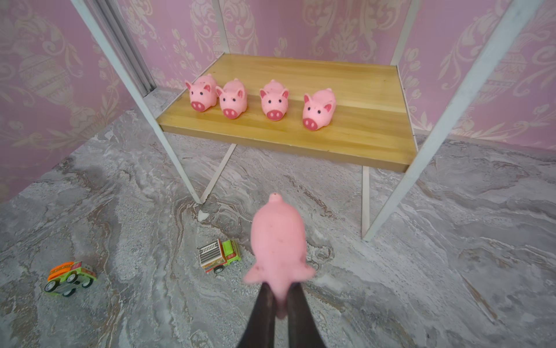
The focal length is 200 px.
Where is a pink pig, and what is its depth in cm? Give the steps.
Location: (319, 108)
Opposite edges: (302, 113), (336, 105)
Apparent span = √((336 - 302)² + (113 - 105)²) = 35 px
True span ≈ 3.4 cm
Depth = focal length × true span / apparent span = 200 × 3.4 / 35 = 19.4 cm
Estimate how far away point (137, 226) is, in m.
0.331
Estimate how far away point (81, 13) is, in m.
0.156
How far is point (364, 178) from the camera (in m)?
0.372
